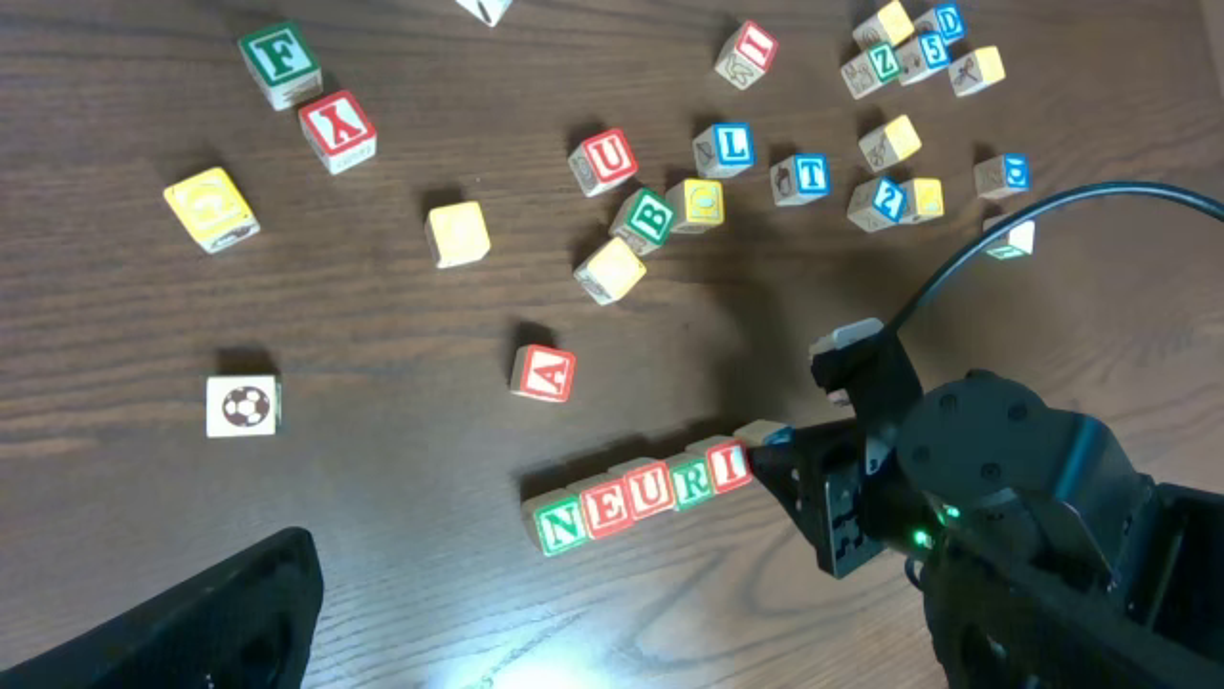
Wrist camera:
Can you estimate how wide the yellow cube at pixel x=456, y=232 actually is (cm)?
Looks like 3.2 centimetres.
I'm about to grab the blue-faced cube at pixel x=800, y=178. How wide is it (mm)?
Looks like 45 millimetres.
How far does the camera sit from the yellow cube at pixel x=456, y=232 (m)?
It's about 0.364 metres away.
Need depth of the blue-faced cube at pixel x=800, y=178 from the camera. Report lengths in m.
Looks like 0.460 metres.
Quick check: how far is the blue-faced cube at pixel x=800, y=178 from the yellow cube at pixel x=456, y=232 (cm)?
My estimate is 25.6 centimetres.
